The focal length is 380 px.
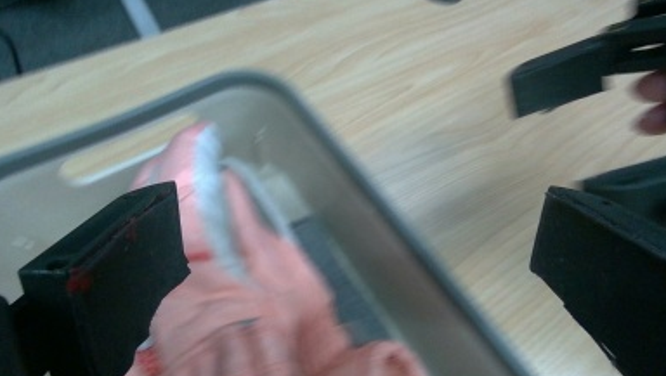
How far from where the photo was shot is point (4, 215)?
19.9 centimetres

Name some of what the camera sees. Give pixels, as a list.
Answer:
- gloves (241, 298)

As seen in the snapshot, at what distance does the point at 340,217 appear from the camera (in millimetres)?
241

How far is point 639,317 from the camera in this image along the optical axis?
2.58 inches

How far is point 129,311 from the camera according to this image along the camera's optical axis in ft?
0.232

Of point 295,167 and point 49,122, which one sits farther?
point 49,122

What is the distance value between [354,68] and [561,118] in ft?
0.657

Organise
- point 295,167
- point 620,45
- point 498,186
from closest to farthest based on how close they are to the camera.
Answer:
point 620,45, point 295,167, point 498,186

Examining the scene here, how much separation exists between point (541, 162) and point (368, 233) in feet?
0.659

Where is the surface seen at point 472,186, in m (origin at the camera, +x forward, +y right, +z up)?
(0.309, 0.113, 0.001)

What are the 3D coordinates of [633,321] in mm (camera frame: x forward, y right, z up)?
(67, 52, -23)

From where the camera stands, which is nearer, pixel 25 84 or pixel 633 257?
pixel 633 257

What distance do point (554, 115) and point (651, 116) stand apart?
0.635 ft

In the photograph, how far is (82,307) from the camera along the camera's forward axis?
0.192 feet

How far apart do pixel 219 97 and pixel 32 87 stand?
22.5 centimetres

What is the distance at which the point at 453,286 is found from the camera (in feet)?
0.558

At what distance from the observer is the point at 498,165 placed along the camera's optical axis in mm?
321

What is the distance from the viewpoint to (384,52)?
1.278 feet
